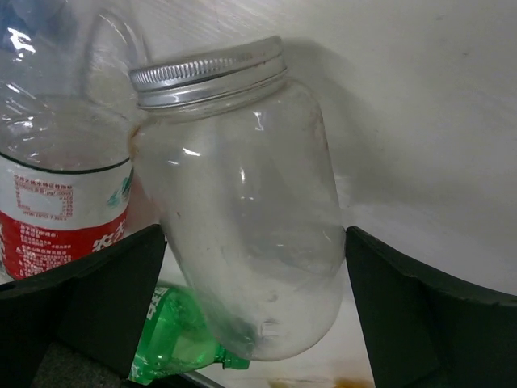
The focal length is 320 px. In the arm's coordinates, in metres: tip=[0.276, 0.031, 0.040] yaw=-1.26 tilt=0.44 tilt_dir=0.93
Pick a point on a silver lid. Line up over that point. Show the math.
Silver lid: at (211, 73)
Where the gripper would land: (253, 232)
Gap right in the picture ≈ -0.008 m
Gap up in the picture ≈ 0.074 m
Picture right, in the arm's axes = (cos(yaw), sin(yaw)) = (cos(-1.26), sin(-1.26)) = (0.306, -0.952)
Picture up, in the arm's axes = (-sin(yaw), cos(yaw)) = (0.952, 0.306)
Move = gap right × picture right + gap up × picture up = -0.008 × (0.306, -0.952) + 0.074 × (0.952, 0.306) = (0.068, 0.030) m
Goal = tip + move = (0.276, 0.031) + (0.068, 0.030) = (0.344, 0.061) m
Distance to move = √(0.068² + 0.030²) = 0.074 m
Lined up before the move (within 0.02 m)? 0.074 ≥ 0.02, so no
